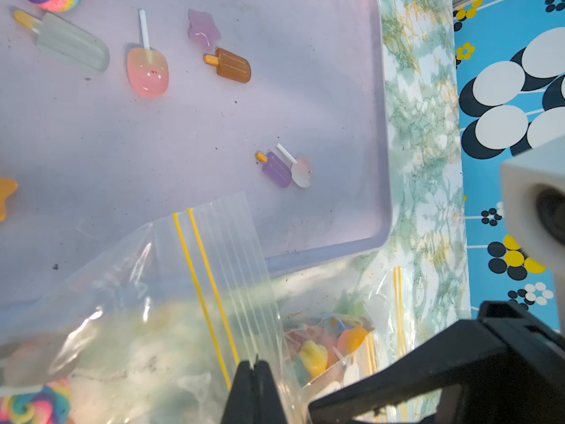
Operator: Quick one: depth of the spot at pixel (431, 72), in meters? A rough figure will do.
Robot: 0.51 meters.
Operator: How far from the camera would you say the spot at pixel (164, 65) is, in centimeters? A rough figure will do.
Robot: 15 centimeters.
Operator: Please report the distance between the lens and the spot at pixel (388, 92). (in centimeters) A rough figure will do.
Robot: 38 centimeters.
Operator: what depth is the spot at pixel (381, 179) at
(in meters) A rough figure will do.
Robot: 0.34 meters.
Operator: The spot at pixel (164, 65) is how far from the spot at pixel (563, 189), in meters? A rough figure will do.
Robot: 0.16 meters.
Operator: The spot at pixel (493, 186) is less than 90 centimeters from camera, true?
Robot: Yes.
